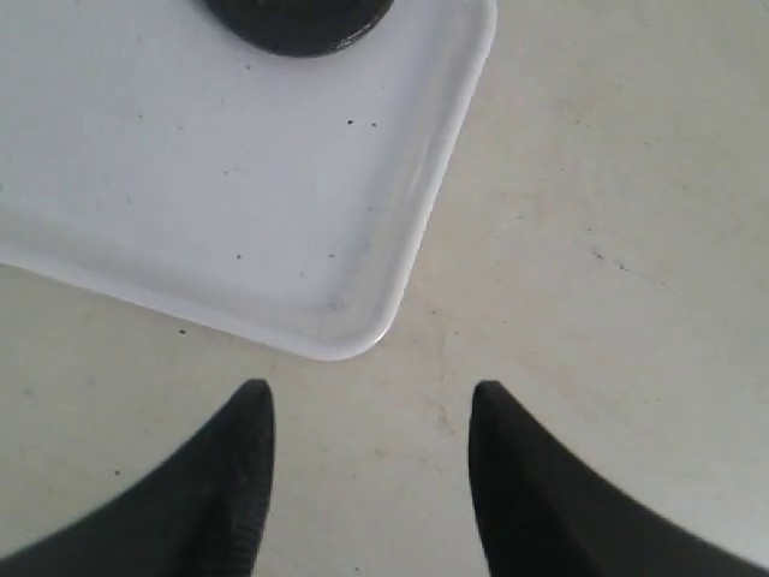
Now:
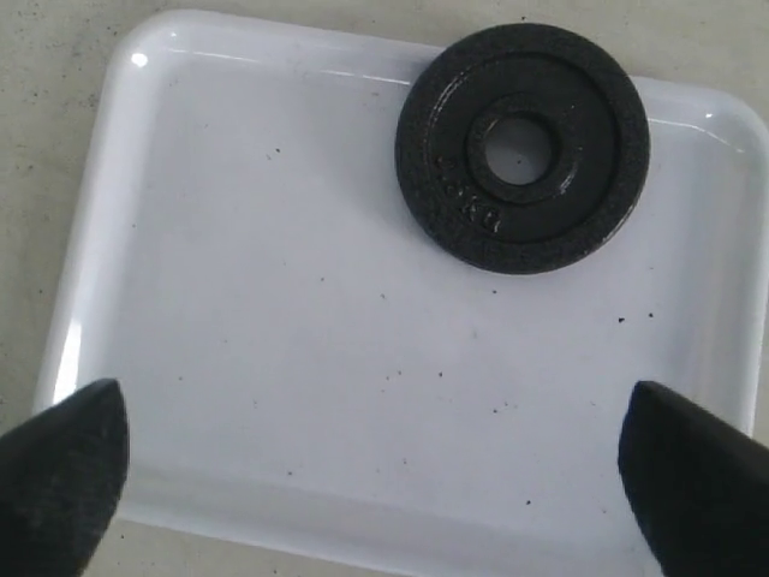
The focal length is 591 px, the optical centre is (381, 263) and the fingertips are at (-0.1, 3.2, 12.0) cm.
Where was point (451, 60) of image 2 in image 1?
out of view
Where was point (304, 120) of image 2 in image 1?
out of view
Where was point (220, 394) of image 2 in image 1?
out of view
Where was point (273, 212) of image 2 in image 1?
out of view
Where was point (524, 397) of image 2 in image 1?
[253, 166]
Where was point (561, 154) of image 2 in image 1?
out of view
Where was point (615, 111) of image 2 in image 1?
out of view
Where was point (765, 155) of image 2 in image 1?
[486, 14]
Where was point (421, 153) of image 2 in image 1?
out of view
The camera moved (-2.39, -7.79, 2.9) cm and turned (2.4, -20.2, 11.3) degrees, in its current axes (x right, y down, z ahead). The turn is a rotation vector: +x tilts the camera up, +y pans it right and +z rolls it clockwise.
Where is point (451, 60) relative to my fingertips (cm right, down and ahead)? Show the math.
In image 1: out of view, so can't triangulate
Depth ≈ 21.5 cm
Right of the camera = (x − centre x) × depth / focal length = (451 − 381) × 21.5 / 591 = 2.5 cm
Down from the camera = (y − centre y) × depth / focal length = (60 − 263) × 21.5 / 591 = -7.4 cm
Offset = (right, down, depth) − fingertips = (2.5, -7.4, 21.5) − (-0.1, 3.2, 12.0) = (2.6, -10.6, 9.5) cm
Between the fingers? no
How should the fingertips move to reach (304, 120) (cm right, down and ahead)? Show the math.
In image 1: out of view, so can't triangulate
Depth ≈ 23.9 cm
Right of the camera = (x − centre x) × depth / focal length = (304 − 381) × 23.9 / 591 = -3.1 cm
Down from the camera = (y − centre y) × depth / focal length = (120 − 263) × 23.9 / 591 = -5.8 cm
Offset = (right, down, depth) − fingertips = (-3.1, -5.8, 23.9) − (-0.1, 3.2, 12.0) = (-3.0, -9.0, 11.9) cm
Between the fingers? no
